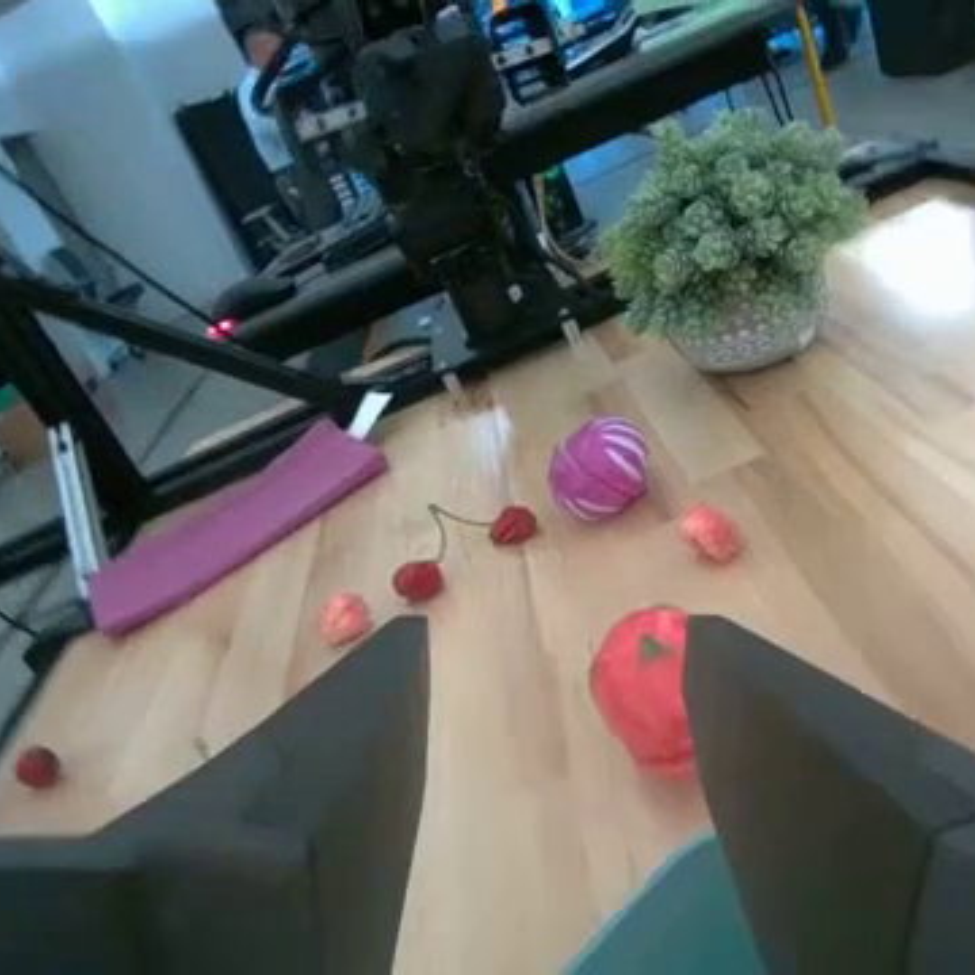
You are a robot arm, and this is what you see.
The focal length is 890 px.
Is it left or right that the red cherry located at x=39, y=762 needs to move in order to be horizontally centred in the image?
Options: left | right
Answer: right
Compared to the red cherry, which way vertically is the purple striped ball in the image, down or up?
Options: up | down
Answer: up
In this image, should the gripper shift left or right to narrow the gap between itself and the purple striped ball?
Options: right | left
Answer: right
